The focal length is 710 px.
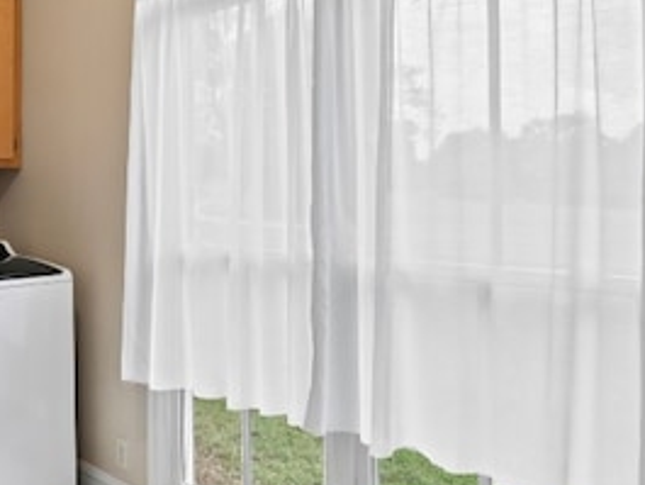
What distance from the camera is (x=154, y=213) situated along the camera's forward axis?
2.38 meters

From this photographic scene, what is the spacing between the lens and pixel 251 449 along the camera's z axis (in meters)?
2.42

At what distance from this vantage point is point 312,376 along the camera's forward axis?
198 centimetres

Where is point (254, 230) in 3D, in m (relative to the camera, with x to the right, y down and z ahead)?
(-0.22, -0.04, 2.12)

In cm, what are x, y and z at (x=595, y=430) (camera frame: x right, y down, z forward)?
(53, 37, 157)

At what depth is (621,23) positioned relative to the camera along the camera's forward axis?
1.49 meters

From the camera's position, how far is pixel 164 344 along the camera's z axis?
2385 mm

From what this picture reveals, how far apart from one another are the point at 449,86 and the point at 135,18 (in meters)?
1.34

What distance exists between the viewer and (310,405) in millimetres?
2000

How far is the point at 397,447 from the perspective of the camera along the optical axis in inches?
73.0

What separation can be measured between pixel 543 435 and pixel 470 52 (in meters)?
0.84

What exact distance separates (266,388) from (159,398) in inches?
25.8

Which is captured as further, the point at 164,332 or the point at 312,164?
the point at 164,332

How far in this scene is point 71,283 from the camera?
2774 mm

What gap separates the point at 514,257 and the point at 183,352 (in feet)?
3.84

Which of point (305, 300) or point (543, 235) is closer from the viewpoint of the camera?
point (543, 235)

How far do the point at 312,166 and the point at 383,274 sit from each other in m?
0.36

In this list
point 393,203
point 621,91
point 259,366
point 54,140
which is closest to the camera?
point 621,91

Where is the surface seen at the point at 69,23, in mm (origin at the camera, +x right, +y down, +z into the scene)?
(-1083, -934, 2858)

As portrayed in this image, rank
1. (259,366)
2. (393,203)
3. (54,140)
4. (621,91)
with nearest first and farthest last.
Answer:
(621,91), (393,203), (259,366), (54,140)

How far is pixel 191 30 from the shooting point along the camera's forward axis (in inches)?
88.9

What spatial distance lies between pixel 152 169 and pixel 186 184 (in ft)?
0.64

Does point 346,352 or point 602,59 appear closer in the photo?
point 602,59
